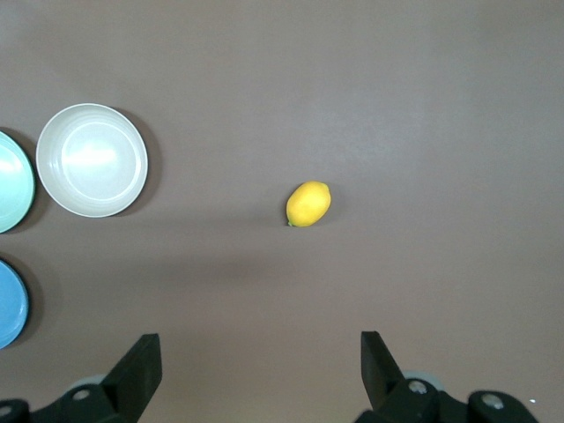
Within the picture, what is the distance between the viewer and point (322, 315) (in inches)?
25.26

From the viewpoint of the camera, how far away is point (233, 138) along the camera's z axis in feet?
1.99

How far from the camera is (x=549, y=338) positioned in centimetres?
63.7

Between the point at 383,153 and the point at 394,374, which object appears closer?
the point at 394,374

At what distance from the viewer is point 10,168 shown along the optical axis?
61.0 centimetres

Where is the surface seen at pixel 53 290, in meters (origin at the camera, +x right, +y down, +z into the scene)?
(-0.443, 0.149, 0.649)

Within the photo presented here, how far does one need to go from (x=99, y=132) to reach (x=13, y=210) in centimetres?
21.3

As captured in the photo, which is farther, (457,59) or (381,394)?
(457,59)

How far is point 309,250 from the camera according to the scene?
24.71 inches

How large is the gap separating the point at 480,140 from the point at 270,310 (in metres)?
0.49

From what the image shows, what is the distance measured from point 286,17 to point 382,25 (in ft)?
0.54

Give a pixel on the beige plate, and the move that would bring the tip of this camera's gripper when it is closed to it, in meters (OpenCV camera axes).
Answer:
[92, 160], offset (-0.332, -0.153, 0.444)

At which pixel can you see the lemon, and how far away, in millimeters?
(308, 203), 560 millimeters

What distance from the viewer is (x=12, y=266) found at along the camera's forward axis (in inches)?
25.38

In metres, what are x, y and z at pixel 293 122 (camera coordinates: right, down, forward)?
(0.016, -0.159, 0.602)

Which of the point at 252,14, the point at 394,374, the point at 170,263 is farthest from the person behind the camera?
the point at 170,263

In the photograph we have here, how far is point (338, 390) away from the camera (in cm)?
65.9

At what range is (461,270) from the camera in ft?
2.05

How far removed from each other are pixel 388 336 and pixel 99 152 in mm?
630
